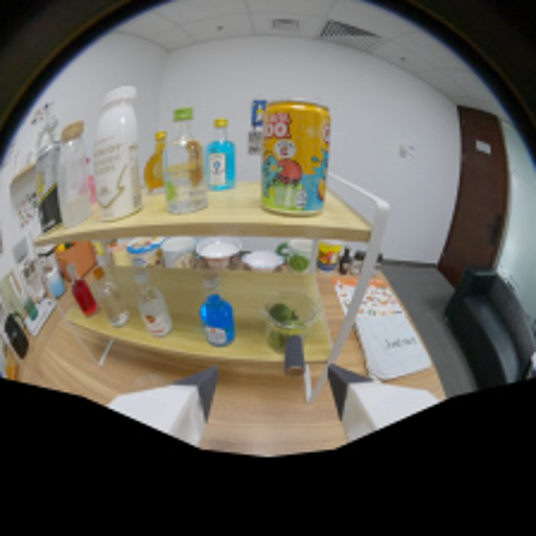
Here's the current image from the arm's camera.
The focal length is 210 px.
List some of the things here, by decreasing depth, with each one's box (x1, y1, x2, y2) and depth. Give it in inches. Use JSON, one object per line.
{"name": "white bowl", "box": [242, 251, 285, 273], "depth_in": 26.2}
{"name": "white bowl", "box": [196, 237, 242, 268], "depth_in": 25.4}
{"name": "yellow liquor bottle", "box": [144, 132, 168, 194], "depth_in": 9.6}
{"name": "clear glass bottle", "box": [134, 268, 172, 337], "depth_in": 9.1}
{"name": "clear glass bottle", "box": [93, 266, 129, 328], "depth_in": 8.9}
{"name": "clear glass bottle", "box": [199, 273, 234, 347], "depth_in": 8.9}
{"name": "clear glass bottle", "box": [206, 117, 234, 191], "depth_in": 8.7}
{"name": "two-tier wooden rack", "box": [34, 175, 390, 402], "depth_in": 6.7}
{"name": "clear glass bottle", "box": [163, 108, 208, 213], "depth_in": 6.1}
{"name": "yellow beverage can", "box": [261, 100, 330, 215], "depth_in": 4.9}

